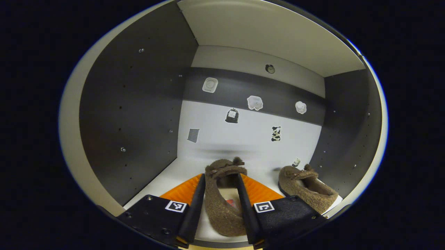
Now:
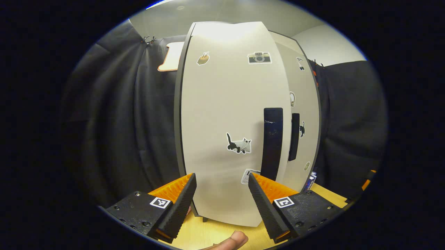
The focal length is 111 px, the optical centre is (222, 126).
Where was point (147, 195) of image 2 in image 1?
on the gripper
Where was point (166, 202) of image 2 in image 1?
on the gripper
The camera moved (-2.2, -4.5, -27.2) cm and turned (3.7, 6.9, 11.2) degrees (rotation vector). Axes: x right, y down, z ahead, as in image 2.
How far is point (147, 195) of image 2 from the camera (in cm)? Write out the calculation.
In image 1: it moves with the camera, so can't triangulate
Depth by eye: about 6.5 cm
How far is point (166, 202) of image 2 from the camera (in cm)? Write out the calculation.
In image 1: it moves with the camera, so can't triangulate
Depth by eye: about 6.3 cm
